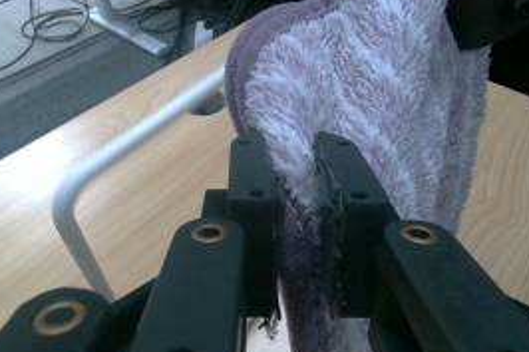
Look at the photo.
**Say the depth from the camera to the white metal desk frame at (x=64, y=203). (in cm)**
37.6

